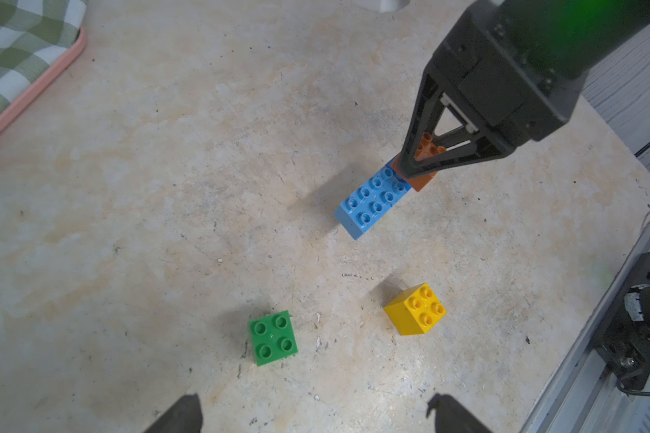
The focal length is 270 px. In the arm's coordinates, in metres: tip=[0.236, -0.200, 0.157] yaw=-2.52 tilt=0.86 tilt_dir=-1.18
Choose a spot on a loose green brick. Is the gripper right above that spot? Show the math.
Loose green brick: pixel (273, 337)
Going straight down, the gripper lands at: (265, 376)
Error right in the image ≈ 0.000 m
Error up in the image ≈ 0.028 m
Image right, in the arm's axes = (cos(yaw), sin(yaw)) = (cos(-2.52), sin(-2.52)) = (-0.813, -0.582)
Image up, in the arm's axes = (-sin(yaw), cos(yaw)) = (0.582, -0.813)
Move = error right × image right + error up × image up = 0.000 × (-0.813, -0.582) + 0.028 × (0.582, -0.813) = (0.016, -0.023) m
Target = tip + move = (0.236, -0.200) + (0.016, -0.023) = (0.252, -0.223) m
Length of the move = √(0.016² + (-0.023)²) = 0.028 m
Lined up (within 0.02 m)? 0.028 ≥ 0.02, so no
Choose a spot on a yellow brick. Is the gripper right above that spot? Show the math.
Yellow brick: pixel (414, 308)
Going straight down, the gripper lands at: (265, 376)
Error right in the image ≈ 0.121 m
Error up in the image ≈ 0.051 m
Image right, in the arm's axes = (cos(yaw), sin(yaw)) = (cos(-2.52), sin(-2.52)) = (-0.813, -0.582)
Image up, in the arm's axes = (-sin(yaw), cos(yaw)) = (0.582, -0.813)
Move = error right × image right + error up × image up = 0.121 × (-0.813, -0.582) + 0.051 × (0.582, -0.813) = (-0.069, -0.112) m
Target = tip + move = (0.236, -0.200) + (-0.069, -0.112) = (0.167, -0.312) m
Length of the move = √((-0.069)² + (-0.112)²) = 0.132 m
Lined up (within 0.02 m)? 0.132 ≥ 0.02, so no
